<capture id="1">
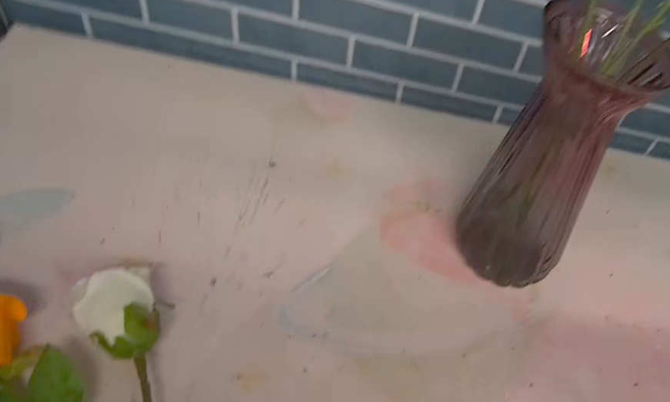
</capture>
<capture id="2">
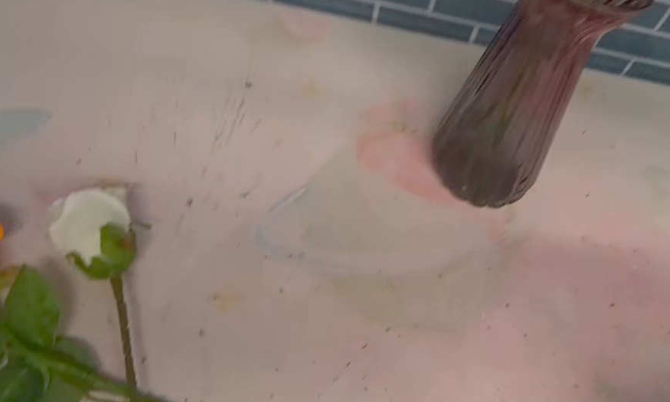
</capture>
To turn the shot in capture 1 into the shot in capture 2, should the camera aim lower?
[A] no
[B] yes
[B]

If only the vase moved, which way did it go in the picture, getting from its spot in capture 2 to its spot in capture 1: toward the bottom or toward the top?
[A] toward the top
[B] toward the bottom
[B]

